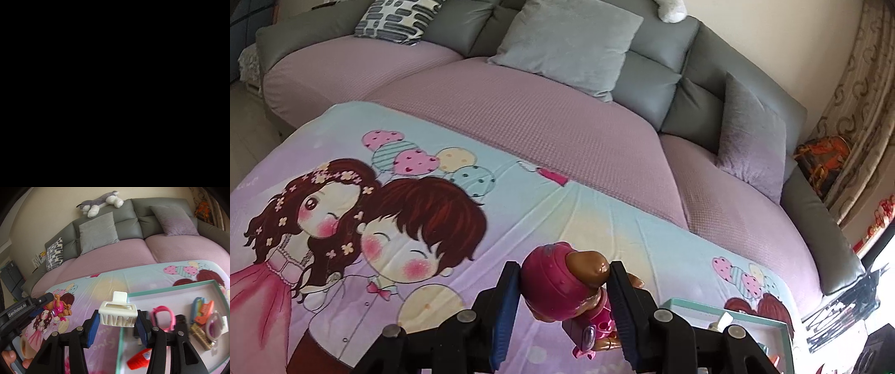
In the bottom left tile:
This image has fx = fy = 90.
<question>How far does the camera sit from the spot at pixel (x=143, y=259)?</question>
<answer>approx. 41.9cm</answer>
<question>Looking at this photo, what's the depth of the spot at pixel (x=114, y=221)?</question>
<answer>approx. 73.8cm</answer>
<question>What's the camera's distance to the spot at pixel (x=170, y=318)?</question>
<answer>approx. 16.7cm</answer>
